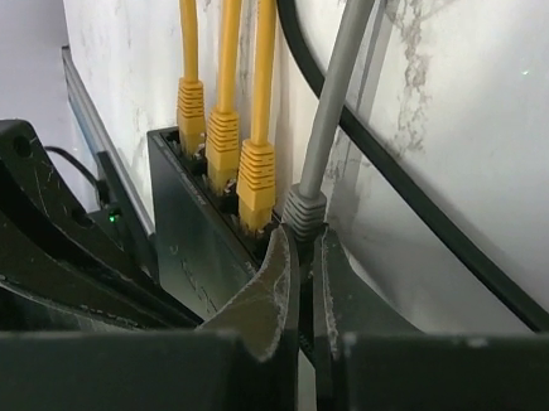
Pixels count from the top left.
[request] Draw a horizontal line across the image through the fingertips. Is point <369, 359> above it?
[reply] No.
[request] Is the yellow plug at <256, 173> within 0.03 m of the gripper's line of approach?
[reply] Yes
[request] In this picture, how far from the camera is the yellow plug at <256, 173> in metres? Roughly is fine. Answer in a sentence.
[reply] I'd say 0.16 m.
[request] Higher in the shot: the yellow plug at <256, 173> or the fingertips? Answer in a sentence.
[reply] In the shot, the yellow plug at <256, 173> appears higher than the fingertips.
